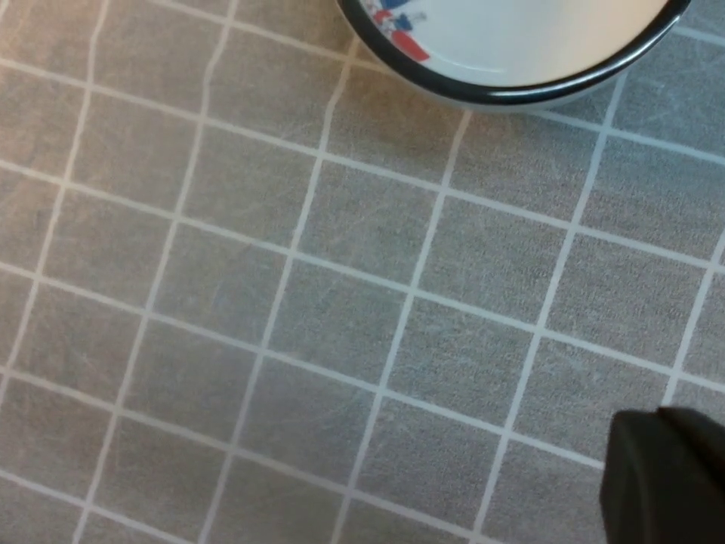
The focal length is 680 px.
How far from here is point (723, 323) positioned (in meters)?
0.23

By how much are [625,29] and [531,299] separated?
9.5 centimetres

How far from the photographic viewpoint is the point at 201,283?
0.879ft

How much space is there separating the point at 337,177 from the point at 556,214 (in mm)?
82

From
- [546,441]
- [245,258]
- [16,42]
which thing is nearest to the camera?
[546,441]

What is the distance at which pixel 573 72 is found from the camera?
0.639ft

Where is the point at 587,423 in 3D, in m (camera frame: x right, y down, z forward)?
(0.080, 0.054, 0.239)

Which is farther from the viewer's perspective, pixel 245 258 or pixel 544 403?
pixel 245 258

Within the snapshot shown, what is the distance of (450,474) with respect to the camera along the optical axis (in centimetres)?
24.8

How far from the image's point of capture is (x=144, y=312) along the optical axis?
0.893ft

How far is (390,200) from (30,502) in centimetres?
18.6

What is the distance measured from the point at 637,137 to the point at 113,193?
19.8 cm

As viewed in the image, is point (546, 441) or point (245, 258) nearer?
point (546, 441)

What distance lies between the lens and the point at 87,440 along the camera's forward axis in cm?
27.6

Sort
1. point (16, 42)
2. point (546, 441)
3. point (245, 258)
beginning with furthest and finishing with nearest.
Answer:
point (16, 42) → point (245, 258) → point (546, 441)

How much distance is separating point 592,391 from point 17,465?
0.23m

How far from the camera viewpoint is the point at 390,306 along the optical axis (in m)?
0.25

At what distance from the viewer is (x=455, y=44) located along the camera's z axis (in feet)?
0.70

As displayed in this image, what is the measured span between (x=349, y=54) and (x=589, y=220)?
0.11 meters

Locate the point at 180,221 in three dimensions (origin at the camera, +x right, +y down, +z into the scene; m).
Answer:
(-0.070, -0.019, 0.270)

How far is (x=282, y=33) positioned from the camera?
0.26 meters

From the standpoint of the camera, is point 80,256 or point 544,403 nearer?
point 544,403

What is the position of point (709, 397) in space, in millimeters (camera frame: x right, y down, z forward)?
(121, 44, 232)
